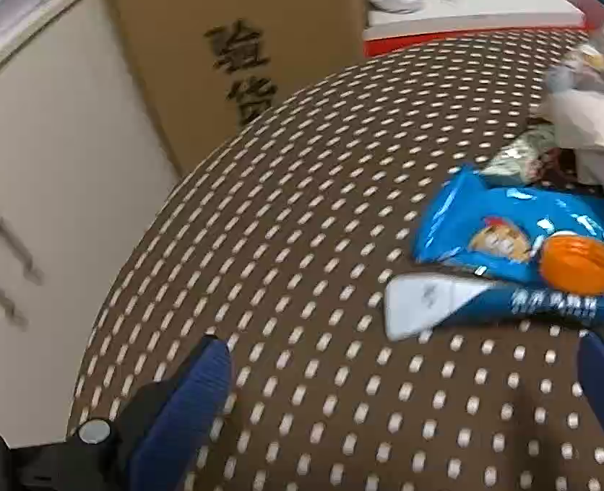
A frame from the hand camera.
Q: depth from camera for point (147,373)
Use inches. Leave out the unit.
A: 7
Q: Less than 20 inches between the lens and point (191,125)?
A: No
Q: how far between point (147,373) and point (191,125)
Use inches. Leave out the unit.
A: 31
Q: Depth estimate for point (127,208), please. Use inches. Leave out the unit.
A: 31
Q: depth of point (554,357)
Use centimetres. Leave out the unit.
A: 14
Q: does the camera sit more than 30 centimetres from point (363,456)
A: No
